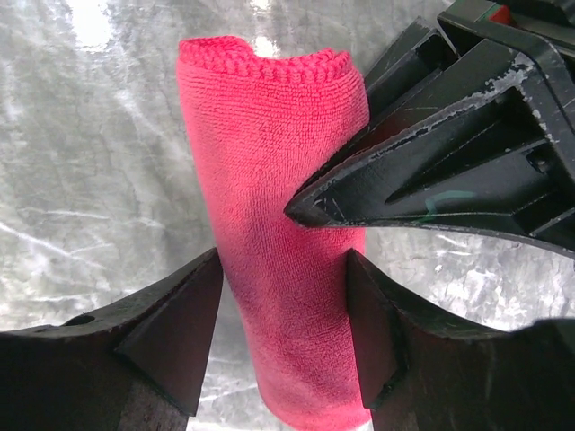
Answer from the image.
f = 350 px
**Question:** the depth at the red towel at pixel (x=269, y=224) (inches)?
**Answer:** Approximately 5.0 inches.

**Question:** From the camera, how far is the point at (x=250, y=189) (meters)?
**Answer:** Approximately 0.121 meters.

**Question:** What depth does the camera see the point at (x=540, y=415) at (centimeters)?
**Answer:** Approximately 3.5 centimeters.

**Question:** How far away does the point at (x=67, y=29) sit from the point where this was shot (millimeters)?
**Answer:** Approximately 124 millimeters.

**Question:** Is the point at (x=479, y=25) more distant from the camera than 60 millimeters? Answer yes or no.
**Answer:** Yes.

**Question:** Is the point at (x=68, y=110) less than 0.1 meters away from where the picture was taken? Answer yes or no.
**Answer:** No.

